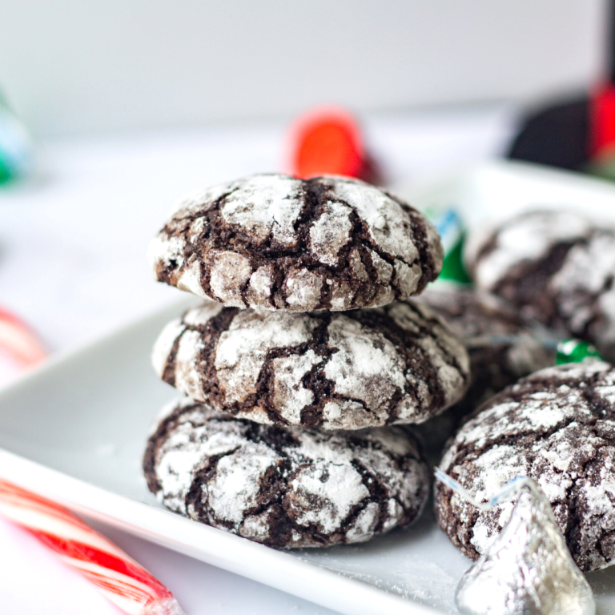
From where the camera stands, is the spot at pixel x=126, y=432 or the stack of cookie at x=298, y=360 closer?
stack of cookie at x=298, y=360
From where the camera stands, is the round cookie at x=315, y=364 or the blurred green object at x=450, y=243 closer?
round cookie
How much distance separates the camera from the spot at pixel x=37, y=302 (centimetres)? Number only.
29.4
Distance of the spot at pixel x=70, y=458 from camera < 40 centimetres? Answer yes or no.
yes
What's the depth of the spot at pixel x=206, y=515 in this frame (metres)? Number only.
0.186
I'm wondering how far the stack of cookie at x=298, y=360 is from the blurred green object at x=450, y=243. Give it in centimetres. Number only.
9.9
